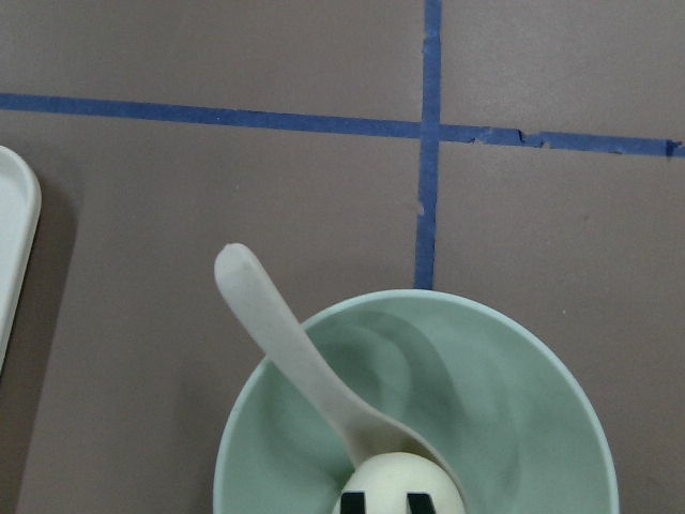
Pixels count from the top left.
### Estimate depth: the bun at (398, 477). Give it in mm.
165mm.

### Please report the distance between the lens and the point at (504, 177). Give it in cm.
That's 25.5cm.

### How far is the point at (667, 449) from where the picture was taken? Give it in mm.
The camera is 221mm from the point at (667, 449).

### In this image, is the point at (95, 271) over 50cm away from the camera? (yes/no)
No.

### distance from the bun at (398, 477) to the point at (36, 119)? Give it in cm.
I'd say 25.6cm.

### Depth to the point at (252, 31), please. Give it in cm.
27.8cm.

